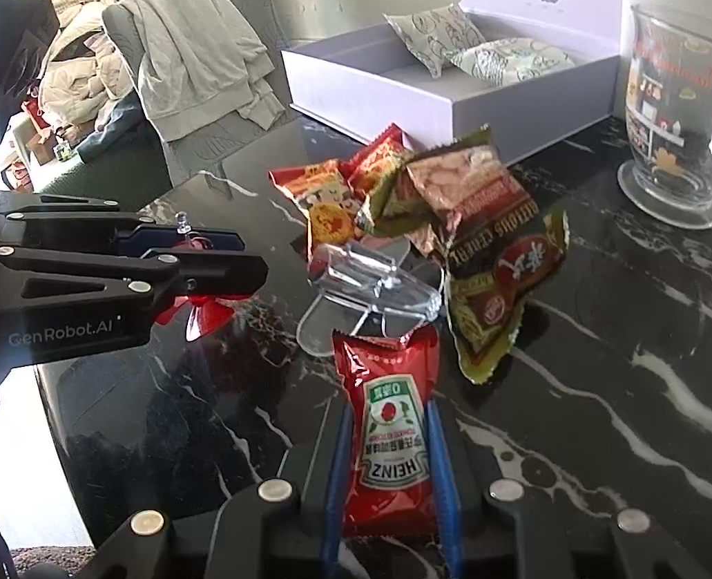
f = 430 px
nearest pick (the point at x=494, y=68, the point at x=44, y=235):
The point at x=44, y=235
3D dist the point at x=146, y=15 to the point at x=227, y=159:
26.7 inches
camera depth of the point at x=574, y=434:
5.3 inches
